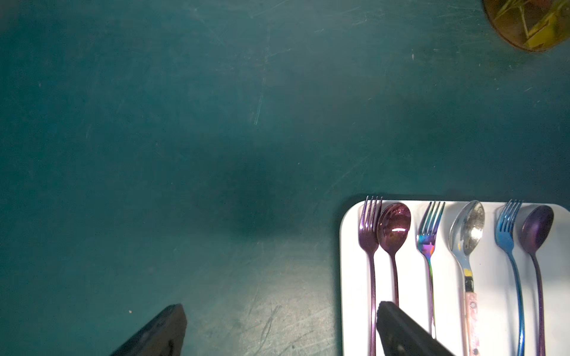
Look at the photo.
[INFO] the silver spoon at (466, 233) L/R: right
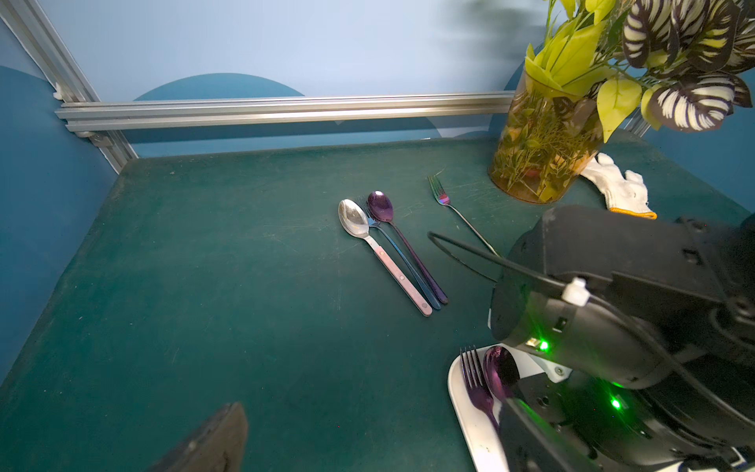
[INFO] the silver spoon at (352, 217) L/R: left
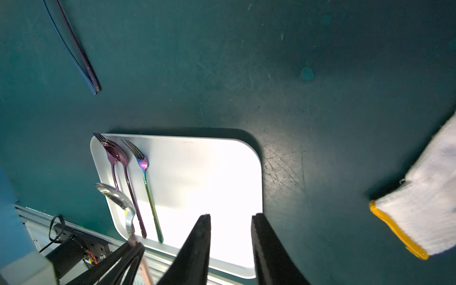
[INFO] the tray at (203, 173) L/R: left
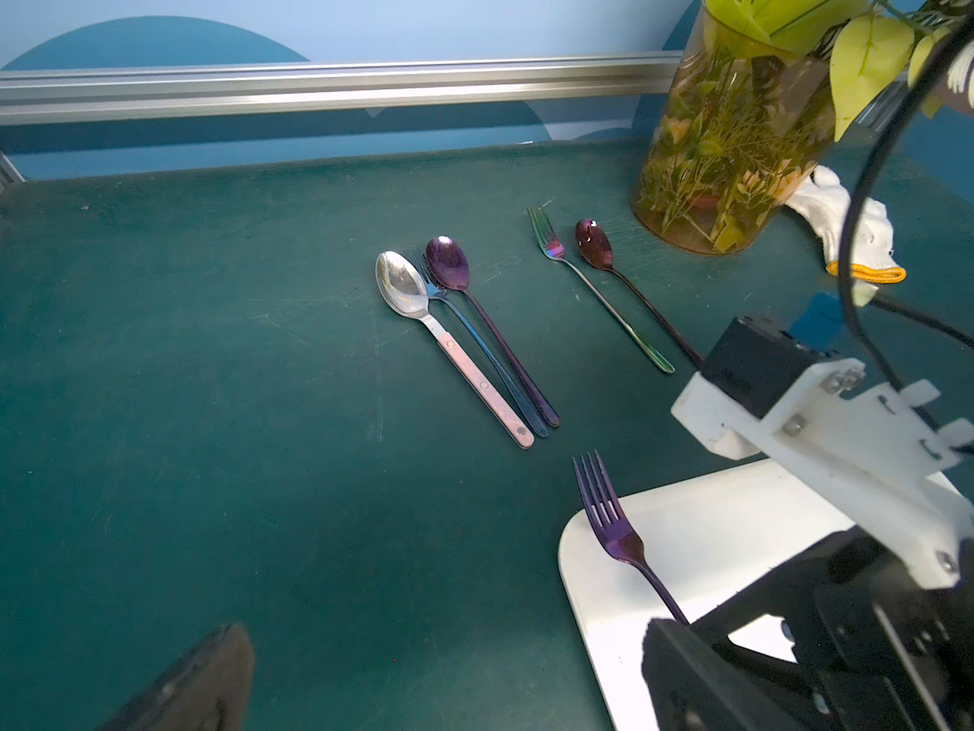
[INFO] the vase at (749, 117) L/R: right
